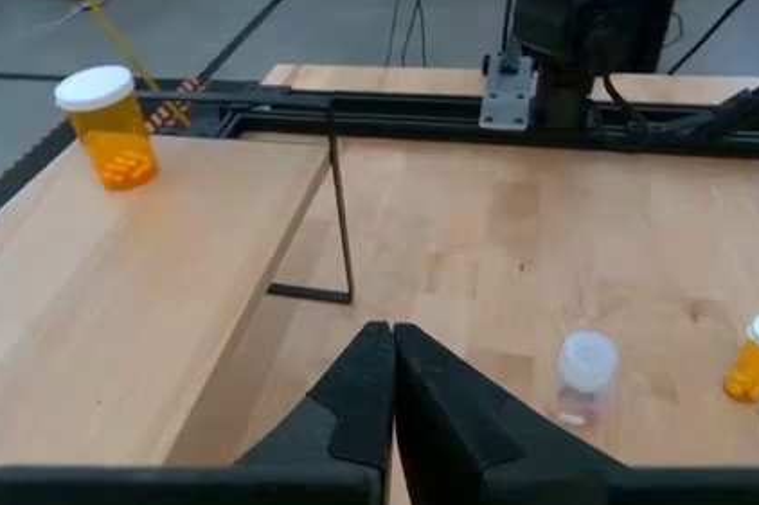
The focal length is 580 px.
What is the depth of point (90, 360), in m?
0.27
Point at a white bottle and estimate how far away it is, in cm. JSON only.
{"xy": [589, 360], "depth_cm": 34.9}
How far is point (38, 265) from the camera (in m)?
0.33
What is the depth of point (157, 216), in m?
0.35
